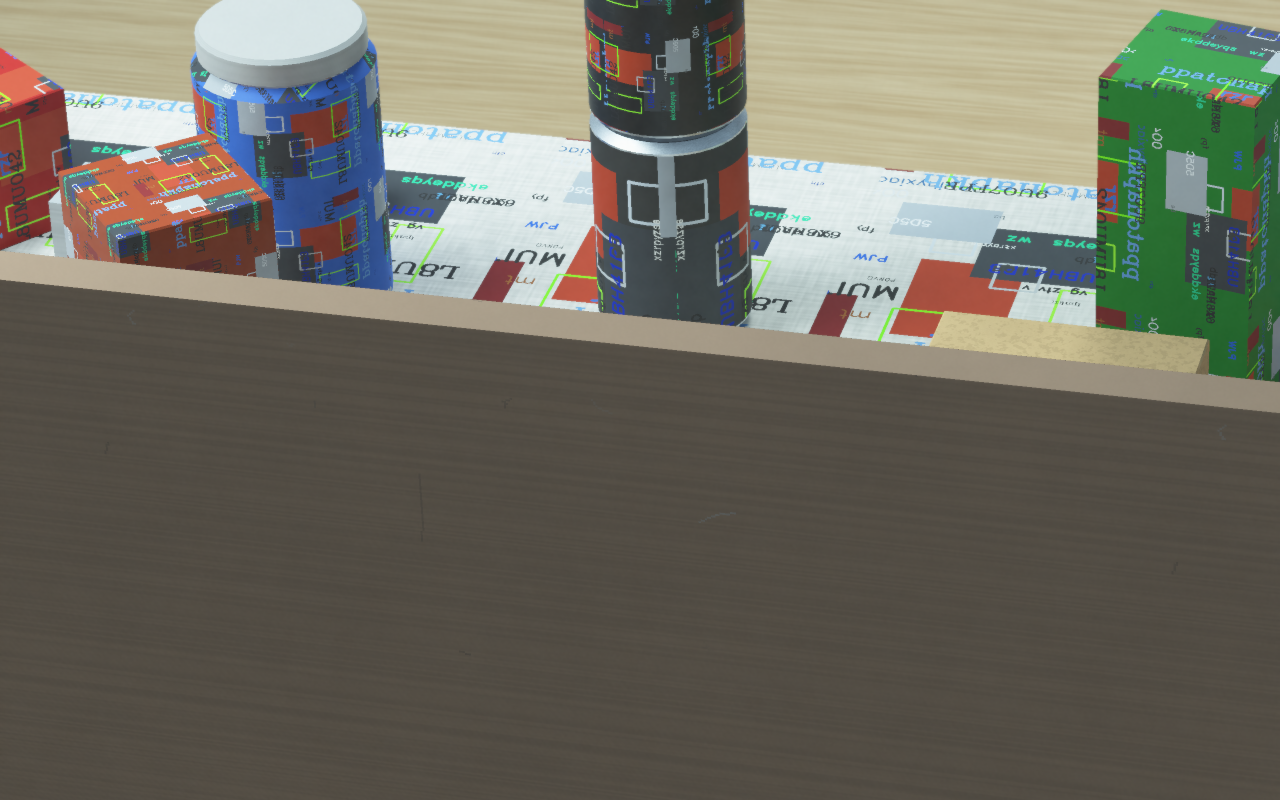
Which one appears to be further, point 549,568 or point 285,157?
point 285,157

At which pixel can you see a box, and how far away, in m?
[1193,190], 2.149 m

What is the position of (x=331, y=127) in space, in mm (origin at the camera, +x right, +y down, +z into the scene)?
(-144, -127, 2277)

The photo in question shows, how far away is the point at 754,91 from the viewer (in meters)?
4.470

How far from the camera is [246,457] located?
1.771 m

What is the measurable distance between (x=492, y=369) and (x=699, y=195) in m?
0.560

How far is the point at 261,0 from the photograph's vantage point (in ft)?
7.579

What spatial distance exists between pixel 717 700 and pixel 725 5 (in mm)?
544

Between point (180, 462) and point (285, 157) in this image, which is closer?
point (180, 462)

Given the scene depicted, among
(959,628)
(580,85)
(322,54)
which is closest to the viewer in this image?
(959,628)

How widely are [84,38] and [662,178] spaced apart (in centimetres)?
242.2

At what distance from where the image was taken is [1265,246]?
216.8 centimetres

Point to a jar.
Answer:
(302, 129)

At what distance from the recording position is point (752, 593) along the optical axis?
1.743 meters

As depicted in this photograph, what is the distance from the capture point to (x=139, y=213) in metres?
2.062

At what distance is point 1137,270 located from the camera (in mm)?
2184

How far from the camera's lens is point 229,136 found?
89.76 inches

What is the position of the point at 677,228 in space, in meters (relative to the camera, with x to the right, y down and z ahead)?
(0.018, -0.080, 2.277)

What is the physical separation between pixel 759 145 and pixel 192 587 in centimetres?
260.4
